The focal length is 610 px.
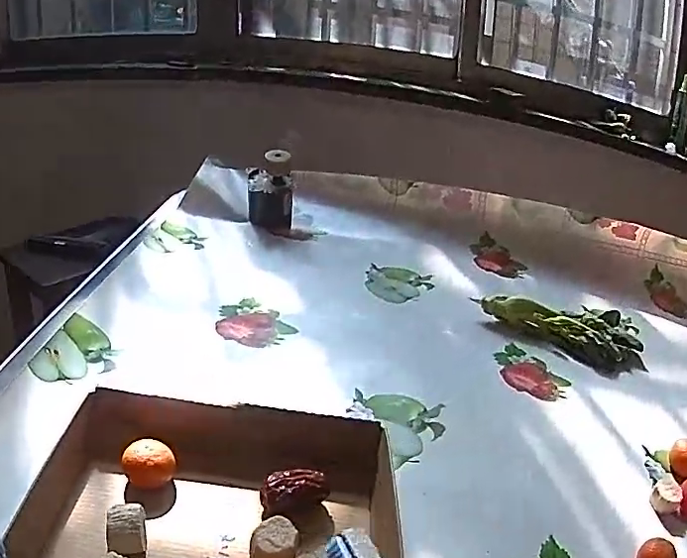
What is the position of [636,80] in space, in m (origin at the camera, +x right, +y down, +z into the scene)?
(0.809, -0.538, 1.436)

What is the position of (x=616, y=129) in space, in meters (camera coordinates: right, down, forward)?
(0.703, -0.387, 1.402)

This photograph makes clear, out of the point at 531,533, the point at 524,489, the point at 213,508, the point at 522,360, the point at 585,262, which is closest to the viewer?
the point at 213,508

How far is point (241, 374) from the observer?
48.6 cm

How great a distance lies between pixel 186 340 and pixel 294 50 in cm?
114.4

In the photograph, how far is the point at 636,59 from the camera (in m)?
1.41

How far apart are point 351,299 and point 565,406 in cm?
24.1

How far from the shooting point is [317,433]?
39.4 cm

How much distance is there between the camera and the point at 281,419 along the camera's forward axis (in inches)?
15.40

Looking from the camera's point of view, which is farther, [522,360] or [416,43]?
[416,43]

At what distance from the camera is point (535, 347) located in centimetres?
60.7

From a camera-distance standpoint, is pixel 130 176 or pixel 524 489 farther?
pixel 130 176

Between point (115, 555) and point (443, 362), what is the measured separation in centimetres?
34.8

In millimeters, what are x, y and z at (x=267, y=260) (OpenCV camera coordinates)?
(-86, -21, 689)

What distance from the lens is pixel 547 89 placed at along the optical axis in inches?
57.01

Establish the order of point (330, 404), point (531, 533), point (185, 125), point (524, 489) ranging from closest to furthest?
point (531, 533) → point (524, 489) → point (330, 404) → point (185, 125)

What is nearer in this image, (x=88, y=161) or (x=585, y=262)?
(x=585, y=262)

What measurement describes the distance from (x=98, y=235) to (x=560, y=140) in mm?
1117

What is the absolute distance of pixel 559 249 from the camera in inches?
31.65

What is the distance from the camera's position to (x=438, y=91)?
4.588 feet

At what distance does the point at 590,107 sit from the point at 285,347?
126.6 centimetres

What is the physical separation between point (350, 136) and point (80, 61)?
75.1 cm

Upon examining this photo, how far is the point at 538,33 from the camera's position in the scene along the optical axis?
1.42 metres
